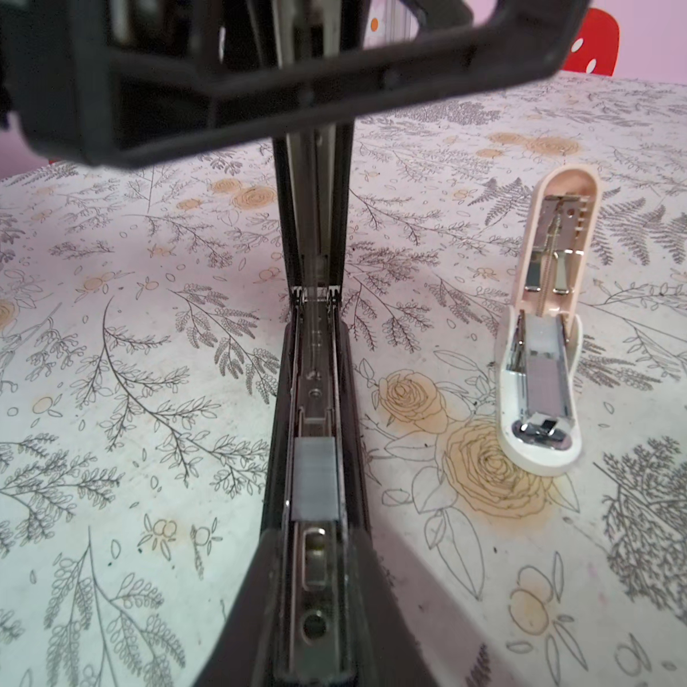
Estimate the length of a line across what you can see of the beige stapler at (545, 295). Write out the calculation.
Actual span ≈ 10.8 cm
Opposite edges: (533, 473), (555, 169)
Apparent span = √((555 − 533)² + (473 − 169)²) = 305 px
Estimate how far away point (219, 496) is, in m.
0.145
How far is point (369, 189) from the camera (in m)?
0.313
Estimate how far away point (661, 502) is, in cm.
13.0
